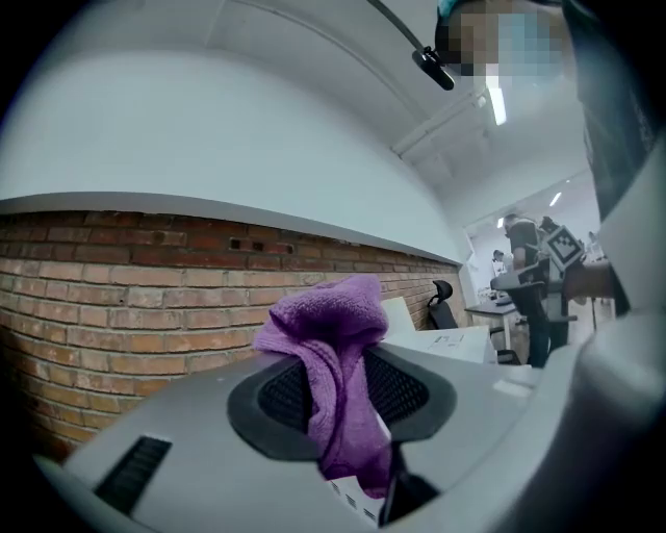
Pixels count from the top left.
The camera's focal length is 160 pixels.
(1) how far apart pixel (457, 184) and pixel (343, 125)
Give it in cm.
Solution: 266.6 cm
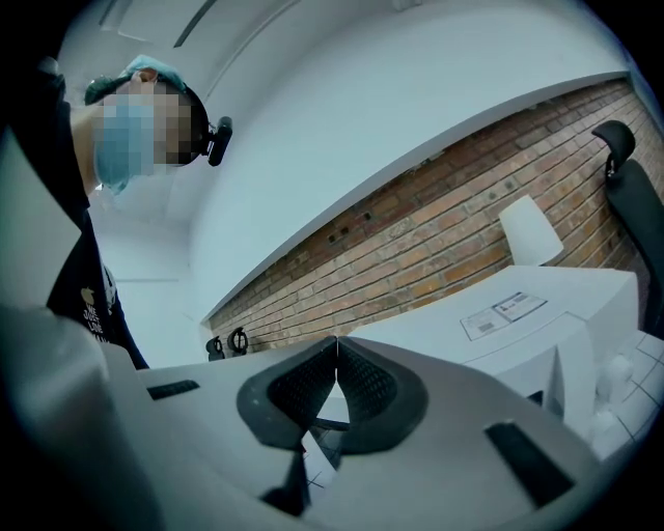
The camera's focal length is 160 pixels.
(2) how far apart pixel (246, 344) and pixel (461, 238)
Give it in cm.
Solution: 140.8 cm
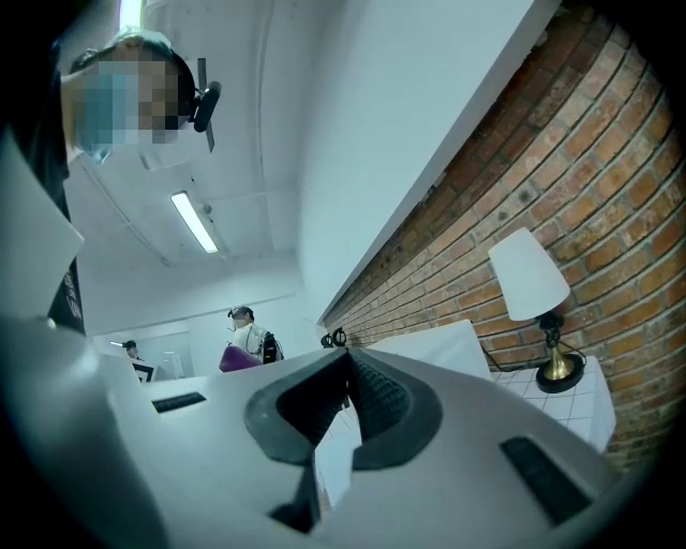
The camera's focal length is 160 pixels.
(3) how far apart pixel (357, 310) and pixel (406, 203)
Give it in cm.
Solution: 107.1 cm
